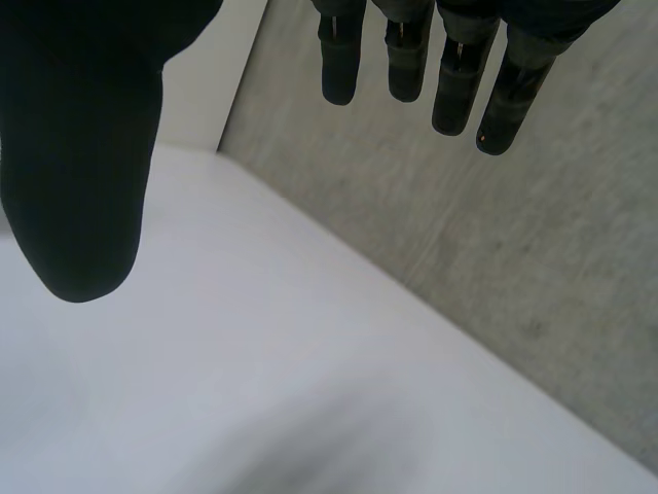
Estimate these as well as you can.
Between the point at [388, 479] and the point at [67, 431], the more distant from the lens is the point at [388, 479].
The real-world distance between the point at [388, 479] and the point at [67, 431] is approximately 24.8 cm.
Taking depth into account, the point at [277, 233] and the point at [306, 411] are 37.3 cm apart.
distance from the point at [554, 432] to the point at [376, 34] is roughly 69.1 cm
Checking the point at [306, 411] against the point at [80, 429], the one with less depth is the point at [80, 429].
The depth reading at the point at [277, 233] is 69.1 cm.
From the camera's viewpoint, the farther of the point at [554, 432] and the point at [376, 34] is the point at [376, 34].
